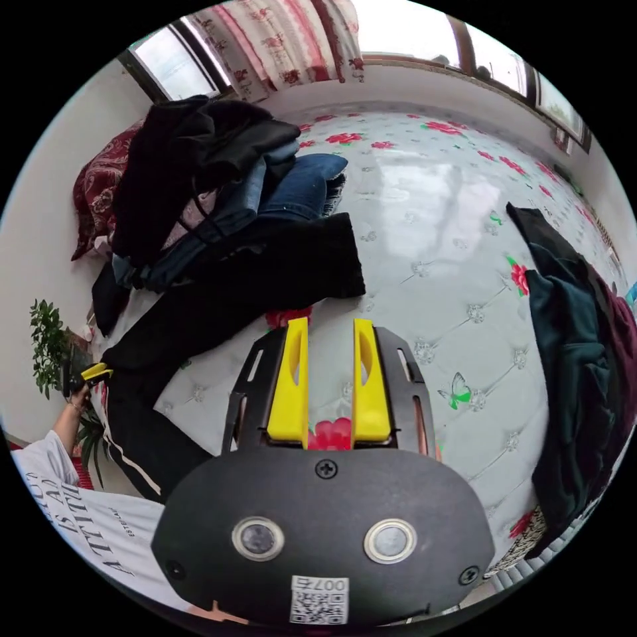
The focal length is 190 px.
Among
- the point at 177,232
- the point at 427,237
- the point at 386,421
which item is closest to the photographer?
the point at 386,421

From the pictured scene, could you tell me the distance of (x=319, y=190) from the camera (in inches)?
8.03

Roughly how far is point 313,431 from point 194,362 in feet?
0.844

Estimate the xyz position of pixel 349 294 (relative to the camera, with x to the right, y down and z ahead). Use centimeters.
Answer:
(4.3, -4.4, 26.2)

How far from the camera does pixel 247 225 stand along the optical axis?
8.04 inches

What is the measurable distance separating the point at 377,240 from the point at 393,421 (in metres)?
0.308

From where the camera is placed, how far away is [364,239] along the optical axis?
0.303 metres

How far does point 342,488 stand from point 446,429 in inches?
9.40

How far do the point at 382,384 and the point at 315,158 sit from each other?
0.348 meters

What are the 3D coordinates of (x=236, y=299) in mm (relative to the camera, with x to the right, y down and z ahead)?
(-133, -41, 279)

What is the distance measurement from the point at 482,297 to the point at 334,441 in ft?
1.010

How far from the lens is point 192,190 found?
5.45 inches

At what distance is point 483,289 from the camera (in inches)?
8.99

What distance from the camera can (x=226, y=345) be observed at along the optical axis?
30.3 centimetres

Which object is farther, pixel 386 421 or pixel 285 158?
pixel 285 158

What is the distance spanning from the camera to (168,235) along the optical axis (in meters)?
0.207

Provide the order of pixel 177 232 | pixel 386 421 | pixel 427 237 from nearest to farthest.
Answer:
pixel 386 421
pixel 177 232
pixel 427 237

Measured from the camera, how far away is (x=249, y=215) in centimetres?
18.5

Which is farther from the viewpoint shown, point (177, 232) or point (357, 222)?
point (357, 222)

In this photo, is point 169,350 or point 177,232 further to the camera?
point 169,350

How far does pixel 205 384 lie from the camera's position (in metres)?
0.289

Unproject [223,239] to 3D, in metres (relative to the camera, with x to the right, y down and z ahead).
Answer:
(-0.133, -0.118, 0.223)

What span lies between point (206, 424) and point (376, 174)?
2.140ft
